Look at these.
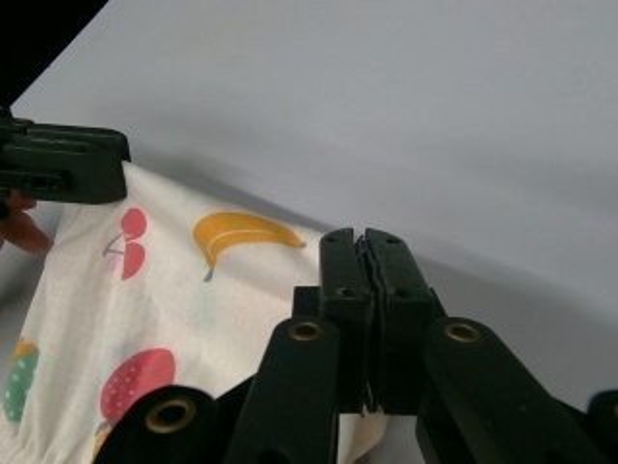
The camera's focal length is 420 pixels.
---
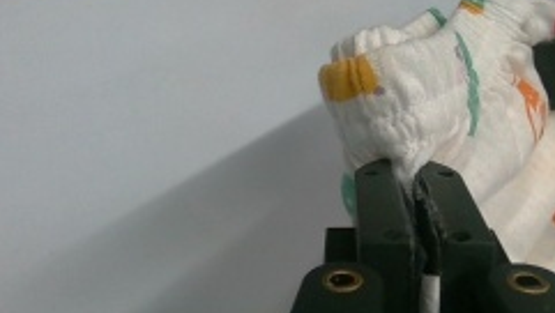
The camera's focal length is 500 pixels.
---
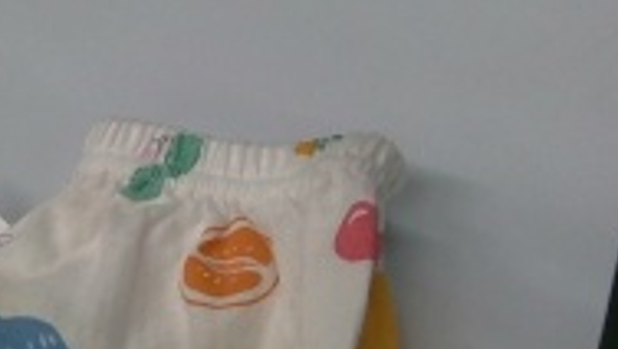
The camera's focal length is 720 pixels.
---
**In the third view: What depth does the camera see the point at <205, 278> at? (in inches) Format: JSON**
{"answer_in": 7}

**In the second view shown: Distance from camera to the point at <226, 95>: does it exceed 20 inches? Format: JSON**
{"answer": false}

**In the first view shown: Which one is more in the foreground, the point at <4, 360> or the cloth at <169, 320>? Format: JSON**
{"answer": "cloth at <169, 320>"}

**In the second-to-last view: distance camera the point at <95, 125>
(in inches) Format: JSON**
{"answer_in": 8}

